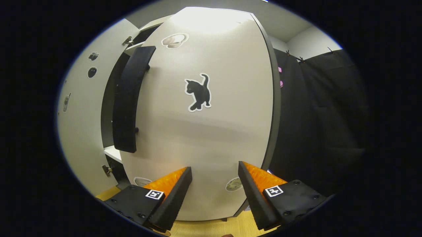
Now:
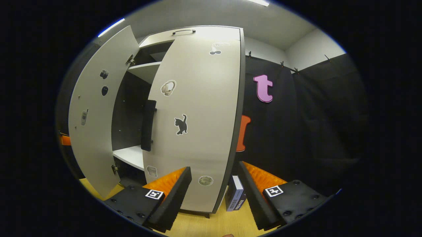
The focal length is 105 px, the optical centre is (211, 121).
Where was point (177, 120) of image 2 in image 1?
[191, 83]
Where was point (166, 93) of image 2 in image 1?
[170, 46]
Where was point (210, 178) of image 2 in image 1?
hidden
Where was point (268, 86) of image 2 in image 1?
[278, 71]
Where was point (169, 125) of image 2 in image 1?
[175, 95]
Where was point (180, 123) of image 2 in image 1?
[196, 89]
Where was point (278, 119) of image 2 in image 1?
[290, 107]
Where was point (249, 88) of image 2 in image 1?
hidden
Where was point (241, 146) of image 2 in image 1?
hidden
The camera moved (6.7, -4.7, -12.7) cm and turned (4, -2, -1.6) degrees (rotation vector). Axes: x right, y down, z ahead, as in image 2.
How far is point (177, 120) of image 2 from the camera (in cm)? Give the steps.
In image 1: (191, 83)
Lens distortion: too large to triangulate
Depth by eye ≈ 26.4 cm
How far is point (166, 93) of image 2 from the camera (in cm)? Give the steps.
In image 1: (170, 46)
Lens distortion: too large to triangulate
Depth by eye ≈ 26.7 cm
